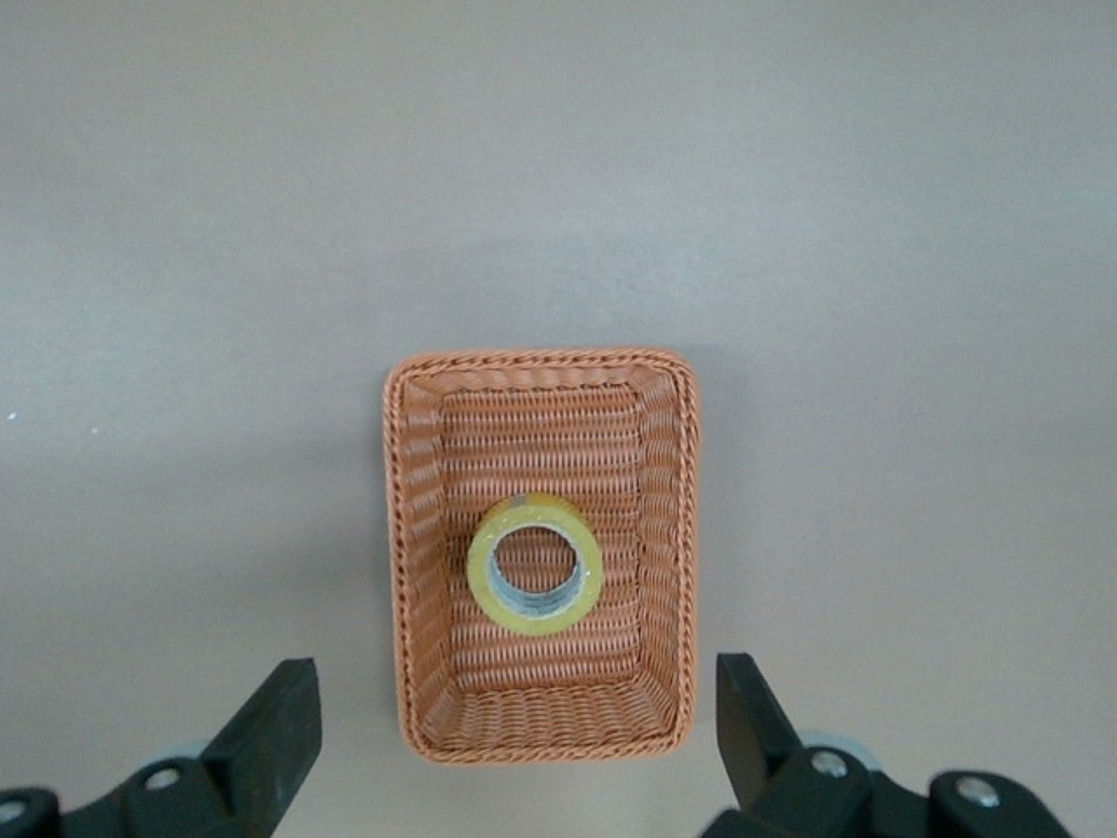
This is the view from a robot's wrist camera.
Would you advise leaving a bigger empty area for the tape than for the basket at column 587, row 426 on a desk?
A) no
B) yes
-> A
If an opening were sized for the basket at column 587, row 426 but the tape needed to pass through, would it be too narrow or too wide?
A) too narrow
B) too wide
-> B
